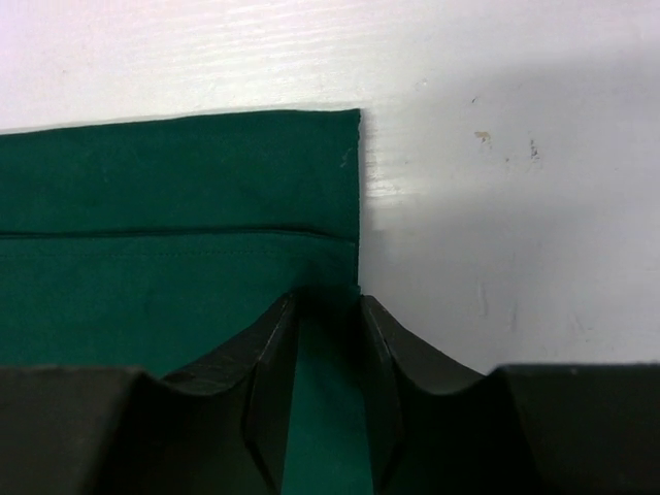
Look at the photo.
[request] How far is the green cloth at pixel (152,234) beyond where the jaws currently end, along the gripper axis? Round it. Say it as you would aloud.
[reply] two centimetres
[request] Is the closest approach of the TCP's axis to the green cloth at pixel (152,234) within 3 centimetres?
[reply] no
